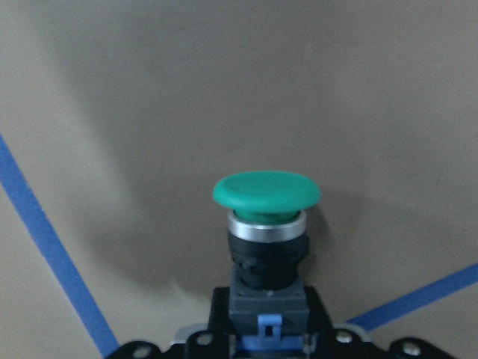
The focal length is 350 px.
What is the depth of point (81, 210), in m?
0.151
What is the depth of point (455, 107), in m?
0.156
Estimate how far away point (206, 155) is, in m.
0.151
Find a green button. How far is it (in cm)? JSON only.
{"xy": [264, 197], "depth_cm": 12.0}
